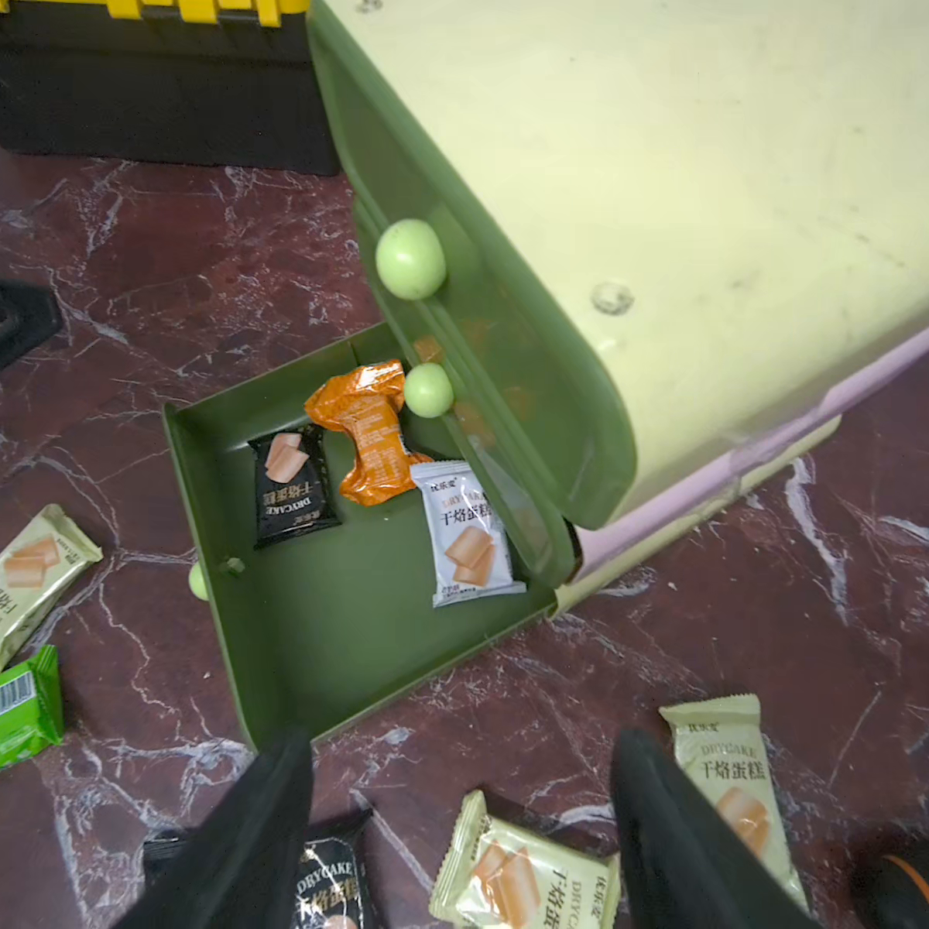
The forward offset of the cream packet at <8, 598> from the gripper's fingertips along the approach axis is 18 centimetres.
The forward offset of the white packet at <473, 563> from the gripper's fingertips along the approach axis is 18 centimetres.
The forward offset of the black packet at <293, 505> from the gripper's fingertips along the approach axis is 21 centimetres.
The forward offset of the orange packet at <354, 404> from the gripper's fingertips along the approach axis is 26 centimetres.
I need to move sideways to line up with the black packet at <293, 505>, and the move is 11 centimetres to the left.
